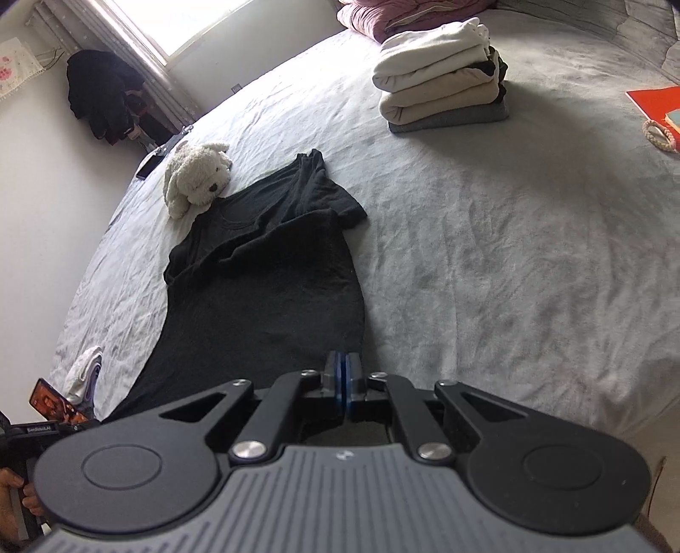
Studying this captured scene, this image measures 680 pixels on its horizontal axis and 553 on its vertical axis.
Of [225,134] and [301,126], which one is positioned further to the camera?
[225,134]

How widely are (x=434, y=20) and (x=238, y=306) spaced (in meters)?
0.982

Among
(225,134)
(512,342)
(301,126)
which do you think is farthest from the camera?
(225,134)

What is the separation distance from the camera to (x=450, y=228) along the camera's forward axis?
0.316 meters

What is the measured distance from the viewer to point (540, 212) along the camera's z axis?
0.273 metres

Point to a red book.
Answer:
(655,102)

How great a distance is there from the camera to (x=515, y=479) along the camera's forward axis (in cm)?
4.5

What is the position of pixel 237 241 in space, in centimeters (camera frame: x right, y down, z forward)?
(-16.2, -6.3, 47.0)

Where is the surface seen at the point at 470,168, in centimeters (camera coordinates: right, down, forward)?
(15.8, -14.0, 34.9)

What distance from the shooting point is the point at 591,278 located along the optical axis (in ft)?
0.707

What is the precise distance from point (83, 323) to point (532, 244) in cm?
116.8

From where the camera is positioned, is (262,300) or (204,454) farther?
(262,300)

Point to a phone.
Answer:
(51, 402)

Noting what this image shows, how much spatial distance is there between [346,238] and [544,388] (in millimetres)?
274

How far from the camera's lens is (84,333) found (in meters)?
0.730

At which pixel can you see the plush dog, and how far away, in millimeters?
[196, 175], 622 millimeters

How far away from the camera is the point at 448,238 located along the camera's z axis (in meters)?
0.311

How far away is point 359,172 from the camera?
0.446 m

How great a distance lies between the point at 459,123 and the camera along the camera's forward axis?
404 mm

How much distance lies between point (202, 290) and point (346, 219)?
10.27 inches
